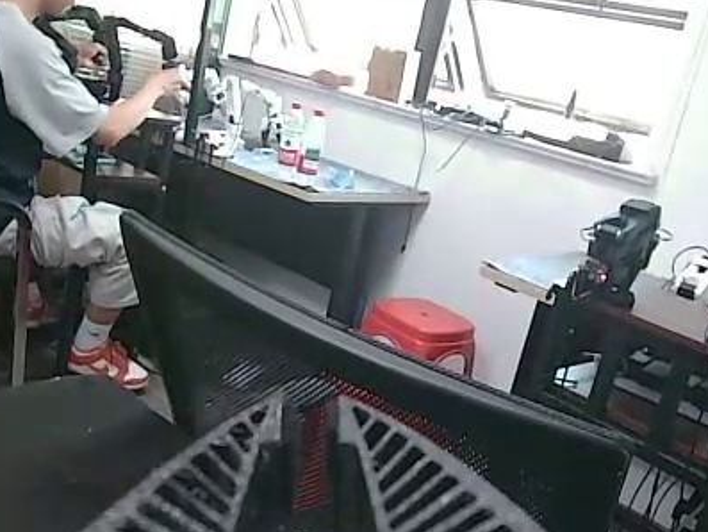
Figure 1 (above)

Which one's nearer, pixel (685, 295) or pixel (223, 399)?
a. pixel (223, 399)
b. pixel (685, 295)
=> a.
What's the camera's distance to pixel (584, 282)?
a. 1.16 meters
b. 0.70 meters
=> a.
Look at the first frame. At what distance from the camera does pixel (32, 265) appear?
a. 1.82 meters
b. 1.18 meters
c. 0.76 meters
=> a.
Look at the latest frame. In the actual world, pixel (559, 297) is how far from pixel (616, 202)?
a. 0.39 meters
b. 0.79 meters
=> b.
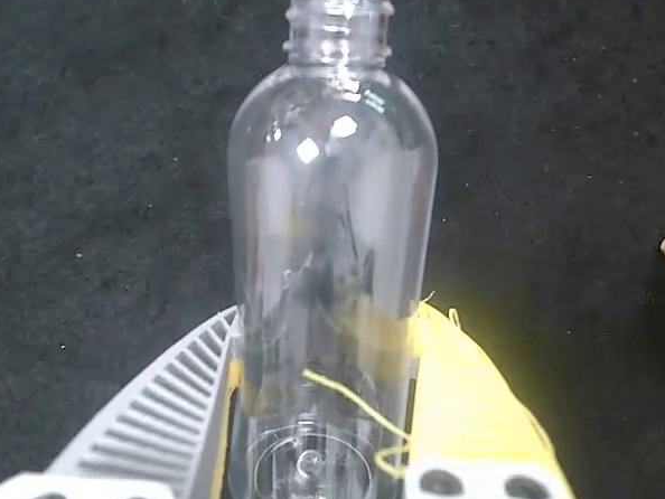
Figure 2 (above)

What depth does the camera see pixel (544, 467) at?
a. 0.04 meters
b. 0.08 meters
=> b.
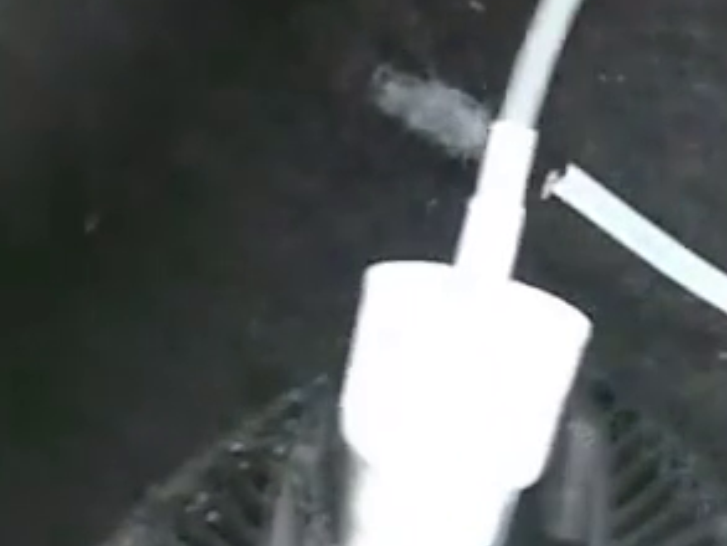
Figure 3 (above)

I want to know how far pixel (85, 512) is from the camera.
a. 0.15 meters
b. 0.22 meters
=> a.
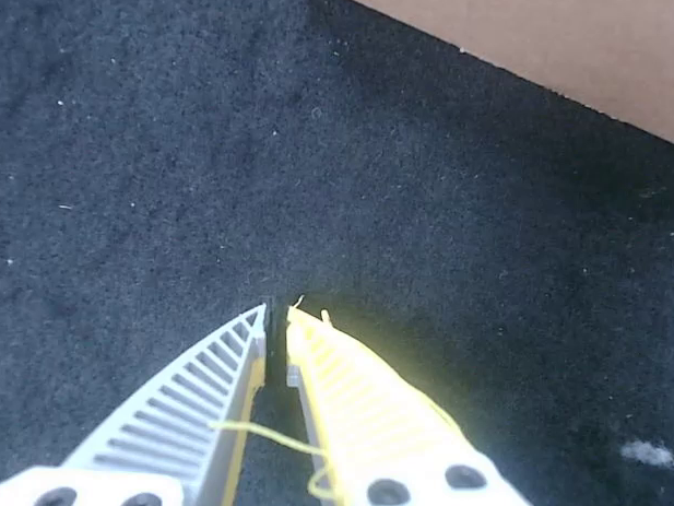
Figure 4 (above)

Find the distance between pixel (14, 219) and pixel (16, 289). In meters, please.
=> 0.02 meters
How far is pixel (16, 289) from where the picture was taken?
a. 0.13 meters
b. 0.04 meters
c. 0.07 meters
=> a.
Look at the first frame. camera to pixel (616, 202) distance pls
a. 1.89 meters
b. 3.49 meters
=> a.
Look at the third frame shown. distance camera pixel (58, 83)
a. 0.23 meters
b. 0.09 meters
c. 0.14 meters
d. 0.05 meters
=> c.
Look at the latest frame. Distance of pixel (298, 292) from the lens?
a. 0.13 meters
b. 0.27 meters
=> a.
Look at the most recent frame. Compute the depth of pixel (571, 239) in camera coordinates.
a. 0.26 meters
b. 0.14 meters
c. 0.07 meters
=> b.
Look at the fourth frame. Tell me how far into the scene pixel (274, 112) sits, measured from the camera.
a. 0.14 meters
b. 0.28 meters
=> a.
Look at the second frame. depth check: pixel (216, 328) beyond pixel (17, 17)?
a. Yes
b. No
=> b.
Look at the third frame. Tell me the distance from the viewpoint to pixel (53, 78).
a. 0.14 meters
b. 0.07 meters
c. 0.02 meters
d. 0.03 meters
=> a.
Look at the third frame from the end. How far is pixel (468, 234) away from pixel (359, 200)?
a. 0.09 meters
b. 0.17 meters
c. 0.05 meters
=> a.
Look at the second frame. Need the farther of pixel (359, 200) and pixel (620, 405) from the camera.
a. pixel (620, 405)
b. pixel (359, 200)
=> a.
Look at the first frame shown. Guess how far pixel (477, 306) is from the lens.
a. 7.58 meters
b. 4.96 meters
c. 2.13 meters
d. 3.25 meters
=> c.
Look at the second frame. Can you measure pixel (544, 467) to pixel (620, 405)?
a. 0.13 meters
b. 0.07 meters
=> a.
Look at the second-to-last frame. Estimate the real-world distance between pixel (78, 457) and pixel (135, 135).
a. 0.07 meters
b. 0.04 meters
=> b.
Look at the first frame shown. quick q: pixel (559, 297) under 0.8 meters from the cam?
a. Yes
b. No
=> b.
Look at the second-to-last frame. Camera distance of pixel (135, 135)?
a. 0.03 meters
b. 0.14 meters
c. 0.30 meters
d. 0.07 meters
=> b.
